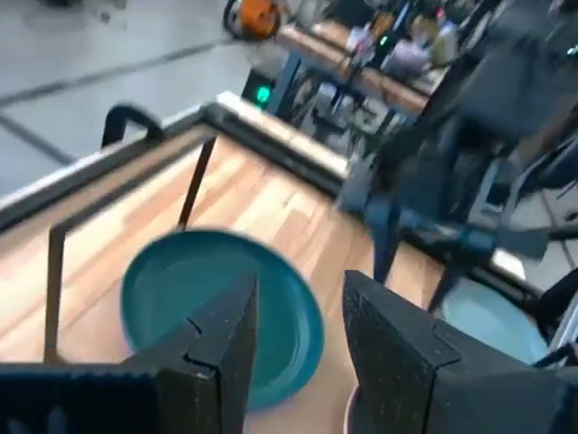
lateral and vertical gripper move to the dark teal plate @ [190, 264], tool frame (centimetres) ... left by 9.4, down by 12.7
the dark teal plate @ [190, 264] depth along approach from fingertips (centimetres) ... 27.1
